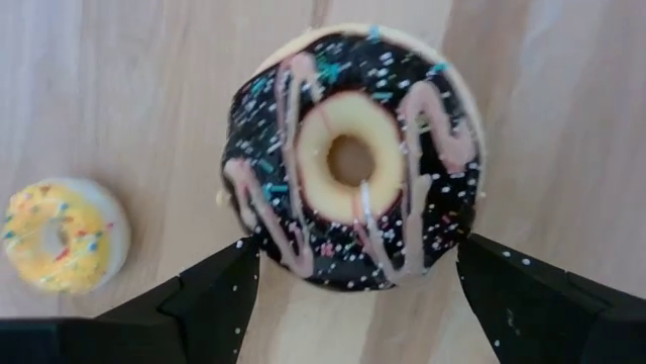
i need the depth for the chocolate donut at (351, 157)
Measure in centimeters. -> ~10.0 centimeters
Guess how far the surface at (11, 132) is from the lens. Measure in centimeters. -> ~14.6 centimeters
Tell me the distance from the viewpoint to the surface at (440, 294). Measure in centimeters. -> ~12.7 centimeters
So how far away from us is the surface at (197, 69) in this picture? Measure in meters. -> ~0.128 meters
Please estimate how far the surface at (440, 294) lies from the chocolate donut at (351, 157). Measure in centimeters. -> ~6.8 centimeters
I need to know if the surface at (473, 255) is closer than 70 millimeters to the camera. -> no
